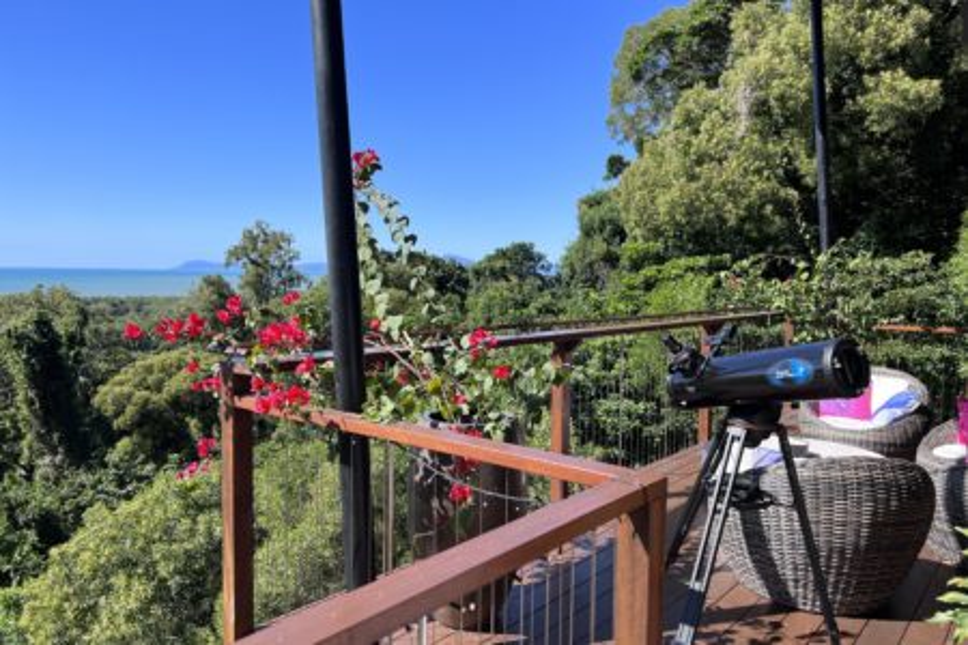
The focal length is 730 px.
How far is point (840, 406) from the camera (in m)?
3.838
